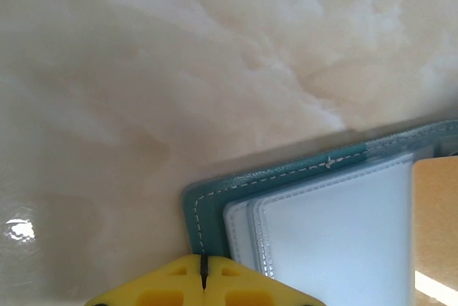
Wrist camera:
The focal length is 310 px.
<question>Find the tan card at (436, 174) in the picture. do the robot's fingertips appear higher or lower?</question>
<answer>The robot's fingertips are lower in the picture.</answer>
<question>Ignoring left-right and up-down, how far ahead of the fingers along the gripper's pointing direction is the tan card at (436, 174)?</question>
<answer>Close to 1.6 cm.</answer>
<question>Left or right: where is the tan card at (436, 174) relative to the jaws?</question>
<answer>The answer is right.</answer>
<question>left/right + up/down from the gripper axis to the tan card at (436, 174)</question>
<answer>The gripper should go 7.4 cm to the right and 2.5 cm up.</answer>
